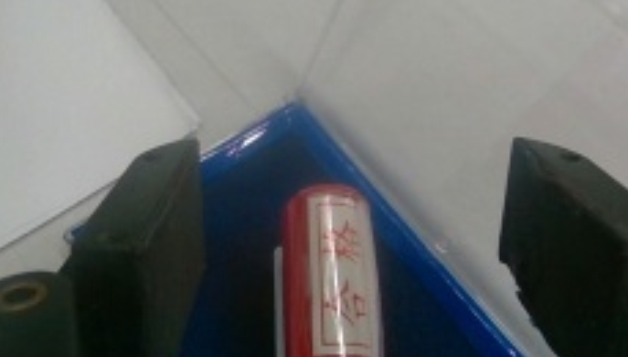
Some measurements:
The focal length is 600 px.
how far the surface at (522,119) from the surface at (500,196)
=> 34 mm
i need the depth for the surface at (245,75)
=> 223 mm
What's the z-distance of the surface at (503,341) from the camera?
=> 163 mm
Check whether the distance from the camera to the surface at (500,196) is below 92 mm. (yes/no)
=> no
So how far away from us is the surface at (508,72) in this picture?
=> 230 mm
